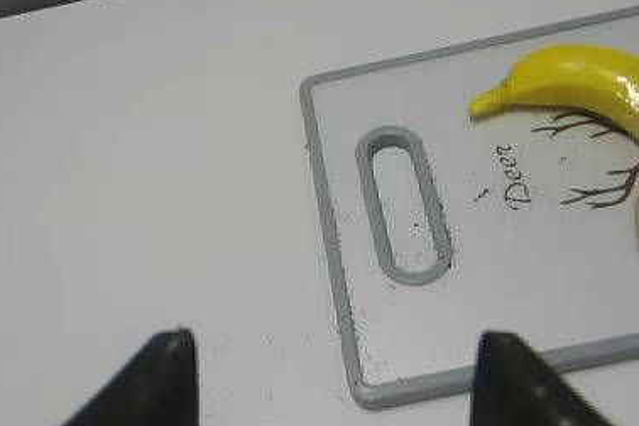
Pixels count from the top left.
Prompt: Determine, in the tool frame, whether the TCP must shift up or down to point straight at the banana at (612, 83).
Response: down

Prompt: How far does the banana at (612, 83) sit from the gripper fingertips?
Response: 38.3 centimeters

